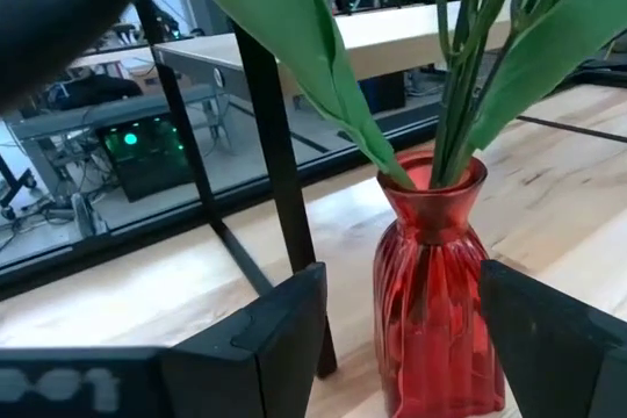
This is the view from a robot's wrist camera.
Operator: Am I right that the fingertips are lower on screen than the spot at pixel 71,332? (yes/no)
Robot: no
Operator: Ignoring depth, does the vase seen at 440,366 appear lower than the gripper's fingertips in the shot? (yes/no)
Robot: yes
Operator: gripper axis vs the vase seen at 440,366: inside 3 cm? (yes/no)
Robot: no
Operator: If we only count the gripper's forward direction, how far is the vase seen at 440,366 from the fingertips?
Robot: 21 mm
